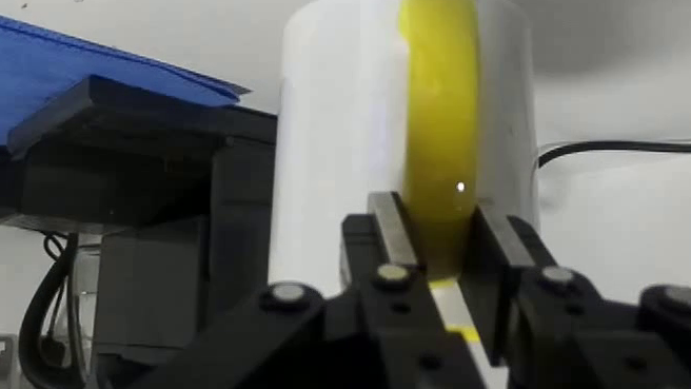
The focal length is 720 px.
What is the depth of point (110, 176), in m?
0.535
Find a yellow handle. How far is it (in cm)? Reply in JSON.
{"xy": [439, 16], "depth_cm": 16.6}
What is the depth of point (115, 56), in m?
0.407
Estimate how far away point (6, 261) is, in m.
1.096
